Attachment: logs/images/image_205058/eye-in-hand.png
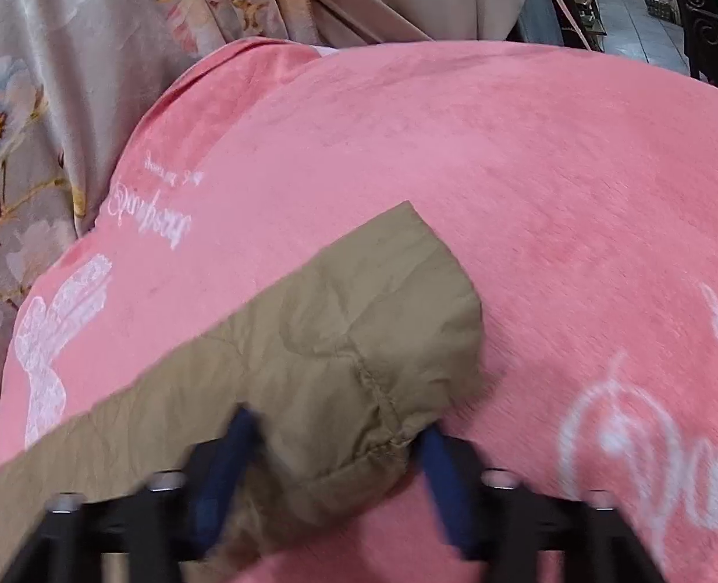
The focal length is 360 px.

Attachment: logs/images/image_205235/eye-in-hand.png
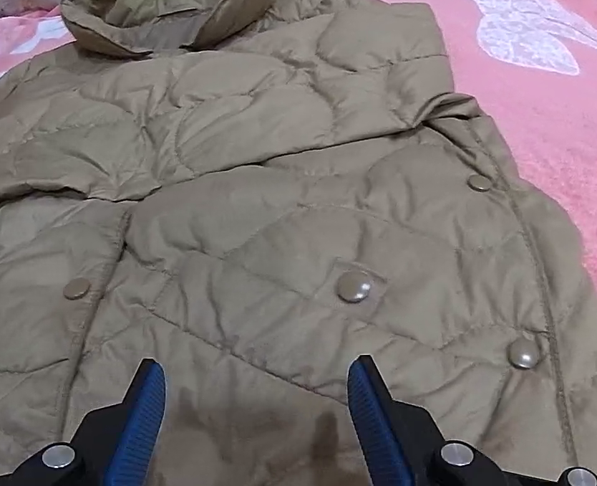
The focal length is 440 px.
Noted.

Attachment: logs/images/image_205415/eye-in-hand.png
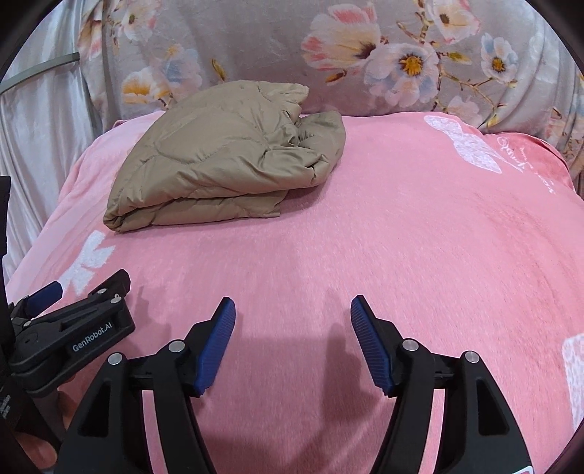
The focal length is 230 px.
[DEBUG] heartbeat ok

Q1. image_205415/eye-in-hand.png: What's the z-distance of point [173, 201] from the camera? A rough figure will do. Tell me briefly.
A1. In camera coordinates, point [173, 201] has a depth of 8 inches.

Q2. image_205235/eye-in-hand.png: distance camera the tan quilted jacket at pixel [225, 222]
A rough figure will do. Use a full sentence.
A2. The scene depth at the tan quilted jacket at pixel [225, 222] is 8 inches.

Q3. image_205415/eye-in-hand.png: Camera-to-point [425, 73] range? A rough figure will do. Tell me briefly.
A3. Point [425, 73] has a depth from the camera of 15 inches.

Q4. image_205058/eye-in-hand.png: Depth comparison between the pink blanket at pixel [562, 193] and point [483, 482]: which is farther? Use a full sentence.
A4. In terms of distance to the camera, between the pink blanket at pixel [562, 193] and point [483, 482] the larger belongs to the pink blanket at pixel [562, 193].

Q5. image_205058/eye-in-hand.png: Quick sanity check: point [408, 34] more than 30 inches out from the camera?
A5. no

